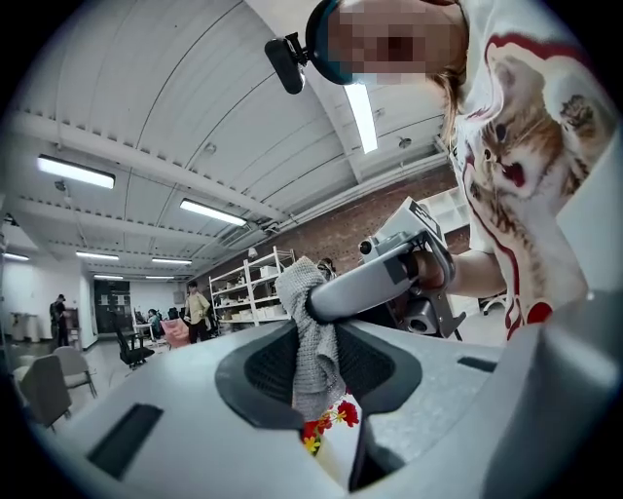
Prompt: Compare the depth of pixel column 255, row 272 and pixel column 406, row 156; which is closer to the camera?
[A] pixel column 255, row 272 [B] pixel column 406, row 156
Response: B

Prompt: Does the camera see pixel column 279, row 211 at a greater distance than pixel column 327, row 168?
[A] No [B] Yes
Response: B

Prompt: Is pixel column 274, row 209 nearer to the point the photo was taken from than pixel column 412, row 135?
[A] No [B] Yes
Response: A

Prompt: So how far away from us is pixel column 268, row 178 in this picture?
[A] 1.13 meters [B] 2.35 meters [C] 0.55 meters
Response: B

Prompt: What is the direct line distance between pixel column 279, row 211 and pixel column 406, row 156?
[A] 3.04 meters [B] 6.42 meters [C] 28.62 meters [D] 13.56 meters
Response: A

